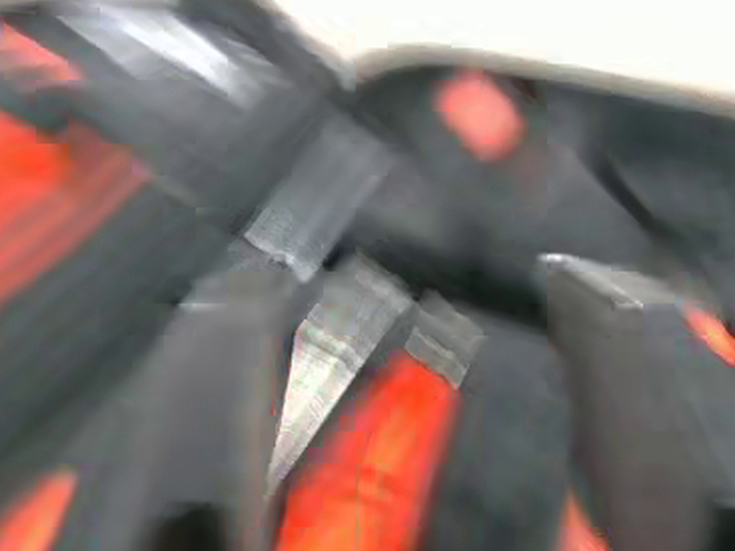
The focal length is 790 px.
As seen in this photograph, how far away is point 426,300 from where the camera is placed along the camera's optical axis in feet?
0.602

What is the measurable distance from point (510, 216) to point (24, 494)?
5.07 inches

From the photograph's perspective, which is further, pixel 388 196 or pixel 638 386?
pixel 388 196

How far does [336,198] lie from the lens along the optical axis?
20.7cm

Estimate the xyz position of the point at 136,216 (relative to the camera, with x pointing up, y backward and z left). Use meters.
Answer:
(0.014, -0.190, 0.056)

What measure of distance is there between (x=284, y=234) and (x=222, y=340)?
0.385 ft

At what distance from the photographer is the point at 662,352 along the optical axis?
0.076 metres

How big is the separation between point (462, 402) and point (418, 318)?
2.7 cm

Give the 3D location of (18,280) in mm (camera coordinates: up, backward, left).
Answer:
(-1, -173, 78)

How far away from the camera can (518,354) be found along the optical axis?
0.553ft

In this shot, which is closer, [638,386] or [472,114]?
[638,386]

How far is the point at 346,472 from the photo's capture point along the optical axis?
0.142m

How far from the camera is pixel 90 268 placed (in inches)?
6.97

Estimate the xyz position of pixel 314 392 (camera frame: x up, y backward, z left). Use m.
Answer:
(-0.023, -0.157, 0.011)

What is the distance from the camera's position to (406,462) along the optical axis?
0.470 ft

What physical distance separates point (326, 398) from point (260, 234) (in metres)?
0.055

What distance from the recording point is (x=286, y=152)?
21.7 cm

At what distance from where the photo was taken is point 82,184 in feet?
0.645

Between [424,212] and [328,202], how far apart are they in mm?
25

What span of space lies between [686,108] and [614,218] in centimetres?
5.5
